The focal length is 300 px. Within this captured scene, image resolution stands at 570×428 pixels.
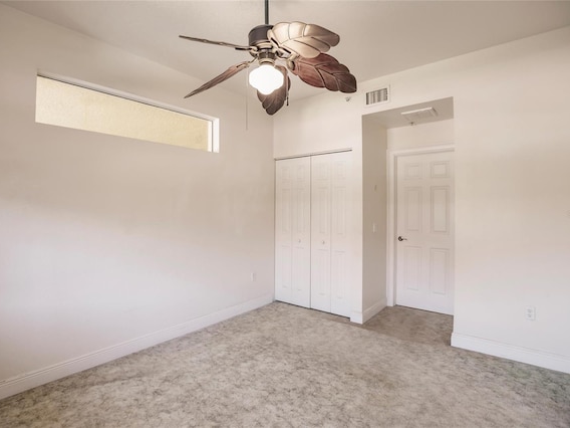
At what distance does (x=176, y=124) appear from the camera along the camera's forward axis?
3.36 meters

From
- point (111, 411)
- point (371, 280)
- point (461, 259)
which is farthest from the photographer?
point (371, 280)

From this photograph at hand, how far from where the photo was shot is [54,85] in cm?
252

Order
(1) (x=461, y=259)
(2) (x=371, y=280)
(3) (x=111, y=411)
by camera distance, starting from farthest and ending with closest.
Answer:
(2) (x=371, y=280) > (1) (x=461, y=259) > (3) (x=111, y=411)

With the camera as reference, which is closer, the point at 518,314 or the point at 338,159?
the point at 518,314

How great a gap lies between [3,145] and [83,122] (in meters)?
0.63

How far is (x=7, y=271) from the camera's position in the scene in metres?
2.19

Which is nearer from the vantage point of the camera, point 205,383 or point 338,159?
point 205,383

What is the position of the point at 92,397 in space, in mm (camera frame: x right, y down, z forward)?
(-1398, 1331, 2181)

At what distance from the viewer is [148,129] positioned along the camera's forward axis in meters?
3.12

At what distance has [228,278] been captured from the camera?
3.79m

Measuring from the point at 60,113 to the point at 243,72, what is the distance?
1.78 m

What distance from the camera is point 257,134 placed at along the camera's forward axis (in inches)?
166

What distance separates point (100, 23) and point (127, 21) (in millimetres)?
236

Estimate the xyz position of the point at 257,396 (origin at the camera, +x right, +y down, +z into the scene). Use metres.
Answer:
(-0.20, 1.32, 2.19)

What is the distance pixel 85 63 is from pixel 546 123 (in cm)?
399

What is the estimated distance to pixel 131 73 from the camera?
2.91m

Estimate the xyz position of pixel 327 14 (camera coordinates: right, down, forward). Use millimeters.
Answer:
(329, -1540, 2340)

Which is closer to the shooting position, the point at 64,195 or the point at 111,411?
the point at 111,411

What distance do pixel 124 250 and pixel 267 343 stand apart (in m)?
1.66

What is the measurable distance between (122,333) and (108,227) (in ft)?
3.28

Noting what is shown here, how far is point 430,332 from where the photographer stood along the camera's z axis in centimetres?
333

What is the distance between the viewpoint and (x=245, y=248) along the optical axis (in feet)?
13.2
